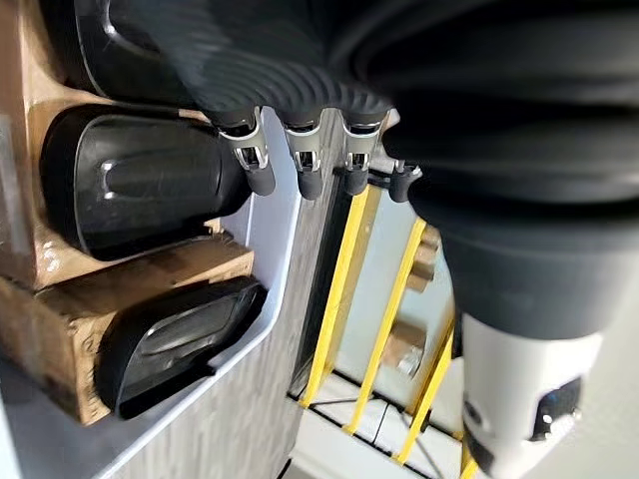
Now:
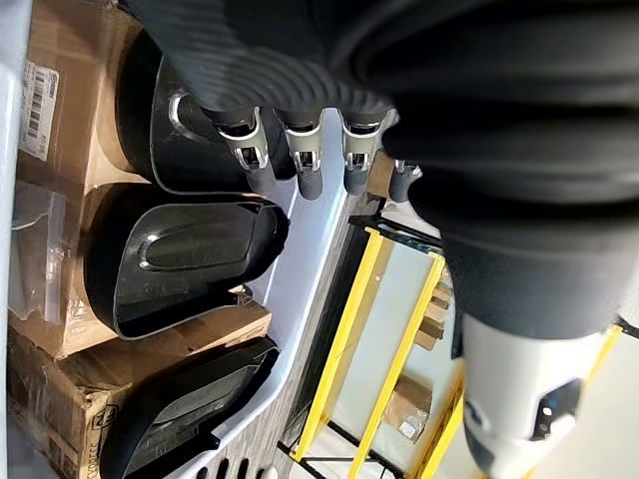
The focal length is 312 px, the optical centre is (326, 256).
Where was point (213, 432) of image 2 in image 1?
[209, 363]
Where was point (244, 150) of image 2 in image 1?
on the gripper
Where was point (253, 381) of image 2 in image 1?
[244, 320]
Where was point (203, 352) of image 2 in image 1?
[187, 286]
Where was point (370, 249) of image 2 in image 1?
[357, 199]
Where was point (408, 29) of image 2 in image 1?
on the gripper
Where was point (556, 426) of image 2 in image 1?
on the gripper
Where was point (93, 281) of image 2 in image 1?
[52, 203]
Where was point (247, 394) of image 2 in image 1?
[239, 329]
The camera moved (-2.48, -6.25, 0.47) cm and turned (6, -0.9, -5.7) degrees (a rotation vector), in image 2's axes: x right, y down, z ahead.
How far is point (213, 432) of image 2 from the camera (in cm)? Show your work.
In image 1: (209, 363)
Lens distortion: small
With the camera's turn undone = (209, 363) rotated by (-6, 0.9, 5.7) degrees = (198, 388)
Parallax in y = 388 - 432 = -44 px
Pixels from centre = 388 - 256 = 132 px
Depth = (focal length * move down - pixels from centre * move ahead) / parallax = (312 * (-6.25) - 132 * 0.47) / (-44) = (-1950 - 62.04) / (-44) = -2012.04 / (-44) = 45.7 cm
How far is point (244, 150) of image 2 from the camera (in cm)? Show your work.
In image 1: it moves with the camera, so can't triangulate
Depth ≈ 14.6 cm
